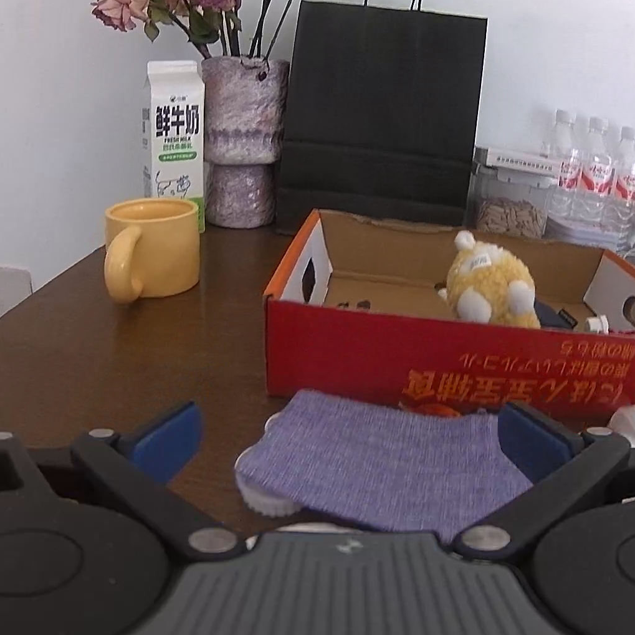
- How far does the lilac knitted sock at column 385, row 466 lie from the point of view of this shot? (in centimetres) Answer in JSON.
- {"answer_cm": 23.0}
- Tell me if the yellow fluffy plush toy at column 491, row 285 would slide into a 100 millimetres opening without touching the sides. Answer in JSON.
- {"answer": true}
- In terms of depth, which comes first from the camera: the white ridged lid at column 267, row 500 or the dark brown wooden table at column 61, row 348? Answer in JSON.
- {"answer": "white ridged lid"}
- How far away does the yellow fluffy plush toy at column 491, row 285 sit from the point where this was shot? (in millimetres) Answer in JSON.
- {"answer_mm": 258}
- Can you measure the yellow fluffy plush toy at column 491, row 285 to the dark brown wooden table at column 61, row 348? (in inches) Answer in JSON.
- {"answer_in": 12.4}
